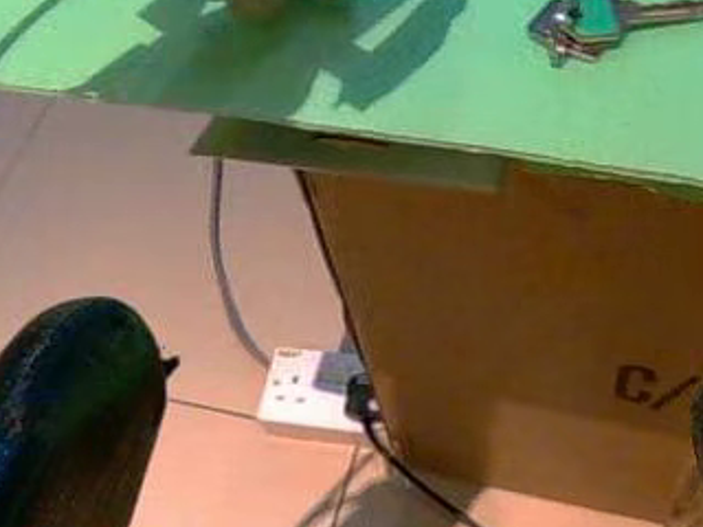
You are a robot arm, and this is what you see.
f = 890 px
Say the depth of the power strip located at (315, 389). [inches] A rough figure will do. Format: JSON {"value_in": 34}
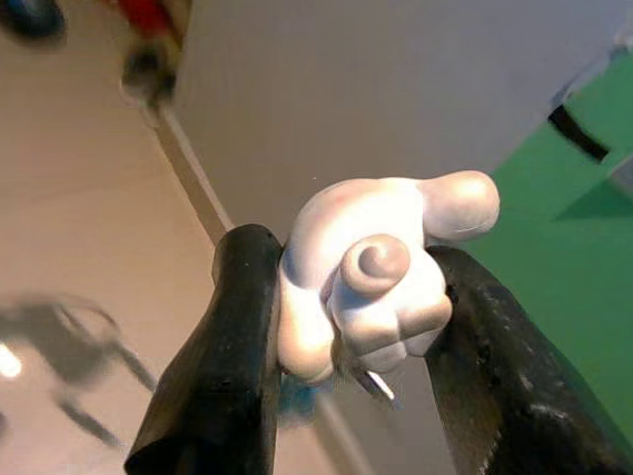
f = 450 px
Say the depth of the spot at (28, 259). [inches] A rough figure will do. Format: JSON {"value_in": 35}
